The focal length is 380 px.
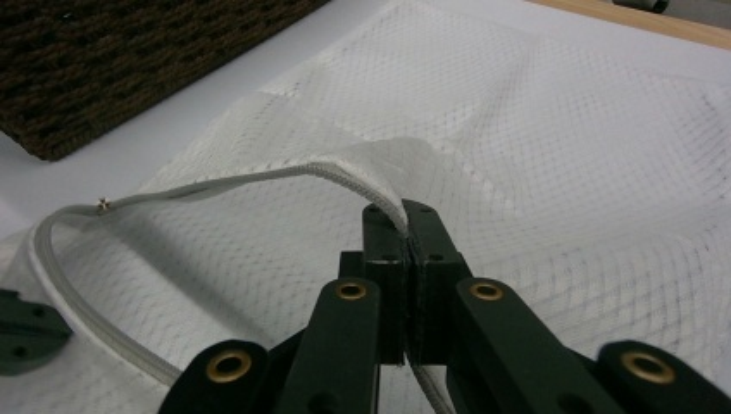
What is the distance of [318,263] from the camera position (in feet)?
0.566

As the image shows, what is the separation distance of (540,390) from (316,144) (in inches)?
7.61

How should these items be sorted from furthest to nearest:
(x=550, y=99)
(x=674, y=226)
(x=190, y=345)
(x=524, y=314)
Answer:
(x=550, y=99), (x=674, y=226), (x=190, y=345), (x=524, y=314)

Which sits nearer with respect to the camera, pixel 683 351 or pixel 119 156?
pixel 683 351

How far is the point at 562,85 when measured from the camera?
0.261 metres

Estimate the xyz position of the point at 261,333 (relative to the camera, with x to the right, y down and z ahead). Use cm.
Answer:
(-4.0, 5.0, 14.6)

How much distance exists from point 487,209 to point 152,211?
168 millimetres

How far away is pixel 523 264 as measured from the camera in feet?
0.550

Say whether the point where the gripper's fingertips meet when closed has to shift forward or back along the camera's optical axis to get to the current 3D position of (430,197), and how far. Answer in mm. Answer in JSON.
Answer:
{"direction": "forward", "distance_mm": 84}

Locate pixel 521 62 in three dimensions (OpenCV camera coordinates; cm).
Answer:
(11.7, -10.8, 27.9)

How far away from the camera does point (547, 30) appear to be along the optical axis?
31.4 cm

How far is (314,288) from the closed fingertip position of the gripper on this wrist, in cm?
6.6

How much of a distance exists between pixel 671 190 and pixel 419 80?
0.163m

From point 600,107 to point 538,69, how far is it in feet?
0.174

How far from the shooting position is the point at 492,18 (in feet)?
1.078

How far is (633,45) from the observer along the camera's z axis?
0.977 feet

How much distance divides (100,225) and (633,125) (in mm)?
308

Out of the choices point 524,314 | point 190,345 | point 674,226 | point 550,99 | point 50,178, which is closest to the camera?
point 524,314

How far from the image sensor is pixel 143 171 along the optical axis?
0.700 ft

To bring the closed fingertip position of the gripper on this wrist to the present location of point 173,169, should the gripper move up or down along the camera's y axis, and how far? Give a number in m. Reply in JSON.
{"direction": "up", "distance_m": 0.028}

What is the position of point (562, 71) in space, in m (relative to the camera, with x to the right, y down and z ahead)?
(0.144, -0.098, 0.271)

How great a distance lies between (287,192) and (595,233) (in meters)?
0.156

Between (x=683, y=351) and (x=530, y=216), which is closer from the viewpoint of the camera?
(x=683, y=351)

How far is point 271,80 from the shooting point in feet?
0.885

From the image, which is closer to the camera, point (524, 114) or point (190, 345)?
point (190, 345)

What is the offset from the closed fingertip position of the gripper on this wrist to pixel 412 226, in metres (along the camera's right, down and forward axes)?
(0.003, -0.002, -0.019)

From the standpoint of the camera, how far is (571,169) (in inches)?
8.23
